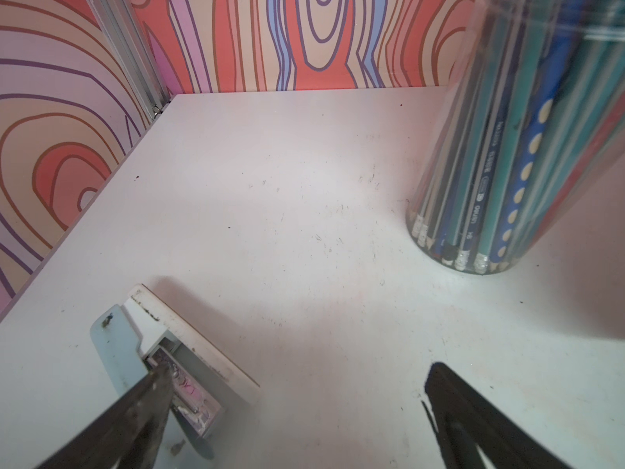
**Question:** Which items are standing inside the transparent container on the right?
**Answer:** Pencils

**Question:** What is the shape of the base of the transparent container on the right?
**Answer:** The base of the container is round.

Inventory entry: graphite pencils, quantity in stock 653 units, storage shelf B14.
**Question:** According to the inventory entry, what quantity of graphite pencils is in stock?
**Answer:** The quantity of graphite pencils in stock is 653 units.

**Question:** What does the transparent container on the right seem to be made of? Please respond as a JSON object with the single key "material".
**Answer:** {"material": "plastic"}

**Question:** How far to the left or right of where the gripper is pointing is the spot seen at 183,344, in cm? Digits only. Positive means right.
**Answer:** -6.4

